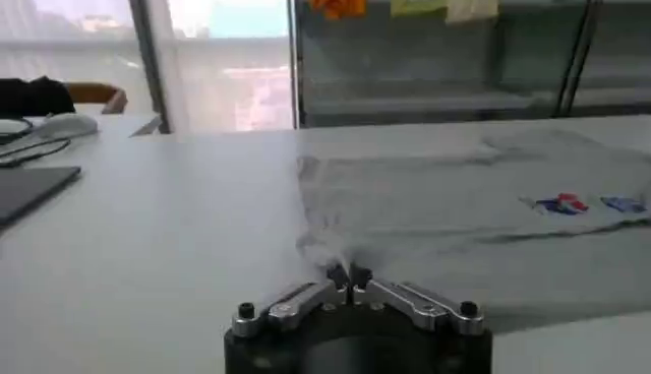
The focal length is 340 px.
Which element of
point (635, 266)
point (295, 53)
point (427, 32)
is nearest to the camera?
point (635, 266)

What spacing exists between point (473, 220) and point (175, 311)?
27.9 centimetres

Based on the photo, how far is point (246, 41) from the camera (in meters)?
1.612

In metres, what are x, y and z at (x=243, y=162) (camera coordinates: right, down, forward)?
(-0.129, -0.045, 0.521)

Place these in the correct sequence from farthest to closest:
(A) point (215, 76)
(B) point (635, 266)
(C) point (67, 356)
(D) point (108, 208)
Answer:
(A) point (215, 76), (D) point (108, 208), (B) point (635, 266), (C) point (67, 356)

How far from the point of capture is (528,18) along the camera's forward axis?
4.355 feet

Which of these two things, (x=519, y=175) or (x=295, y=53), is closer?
(x=519, y=175)

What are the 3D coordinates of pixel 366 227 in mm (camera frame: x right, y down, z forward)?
(38, 34, 316)

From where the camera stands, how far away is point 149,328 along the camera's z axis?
0.761 feet

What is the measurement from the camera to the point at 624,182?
42.7cm

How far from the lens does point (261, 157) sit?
544mm

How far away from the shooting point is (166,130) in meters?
1.772

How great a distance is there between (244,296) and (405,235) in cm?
14.7

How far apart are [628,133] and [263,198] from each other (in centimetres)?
72.2

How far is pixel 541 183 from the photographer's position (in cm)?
42.3

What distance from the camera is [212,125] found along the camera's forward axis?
1780mm

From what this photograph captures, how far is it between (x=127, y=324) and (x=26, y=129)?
69.0 cm

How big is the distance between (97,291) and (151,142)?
1.347 ft

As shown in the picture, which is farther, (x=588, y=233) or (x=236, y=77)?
(x=236, y=77)

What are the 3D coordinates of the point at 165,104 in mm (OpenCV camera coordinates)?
(-831, -449, 1721)

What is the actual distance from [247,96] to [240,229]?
1504 millimetres

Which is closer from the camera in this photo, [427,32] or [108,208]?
[108,208]

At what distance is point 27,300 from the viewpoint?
0.258 metres
